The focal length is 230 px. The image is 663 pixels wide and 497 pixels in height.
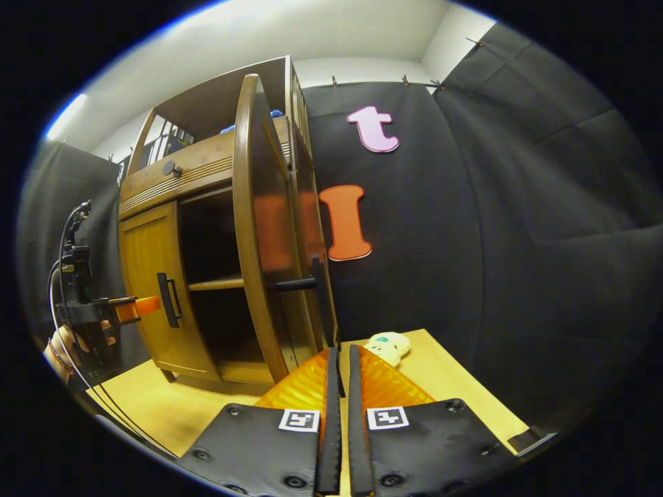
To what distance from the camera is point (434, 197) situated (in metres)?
0.696

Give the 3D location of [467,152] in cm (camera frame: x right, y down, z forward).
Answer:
(52.9, -43.3, 67.8)

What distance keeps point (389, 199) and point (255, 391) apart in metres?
0.758

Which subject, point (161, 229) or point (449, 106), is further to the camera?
point (449, 106)

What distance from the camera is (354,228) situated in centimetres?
72.8

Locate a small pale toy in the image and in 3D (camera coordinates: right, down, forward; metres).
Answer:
[385, 345], at (0.127, 0.260, 0.467)

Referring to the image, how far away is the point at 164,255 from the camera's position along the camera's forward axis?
14.34 inches

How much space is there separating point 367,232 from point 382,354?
0.439 metres

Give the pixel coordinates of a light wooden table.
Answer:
(171, 407)

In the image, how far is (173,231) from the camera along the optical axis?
36.7cm

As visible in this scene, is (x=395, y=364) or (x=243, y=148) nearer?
(x=243, y=148)

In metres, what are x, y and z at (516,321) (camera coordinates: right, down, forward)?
(0.716, 0.317, 0.593)

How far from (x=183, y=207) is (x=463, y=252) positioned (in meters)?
0.831

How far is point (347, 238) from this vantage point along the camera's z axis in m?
0.730

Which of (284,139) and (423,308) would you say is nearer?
(284,139)

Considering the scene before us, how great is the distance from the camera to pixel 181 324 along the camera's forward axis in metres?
0.364

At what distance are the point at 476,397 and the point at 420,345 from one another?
0.298 m

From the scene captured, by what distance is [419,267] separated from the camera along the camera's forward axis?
0.693 metres

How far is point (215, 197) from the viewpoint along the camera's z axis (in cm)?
40.4
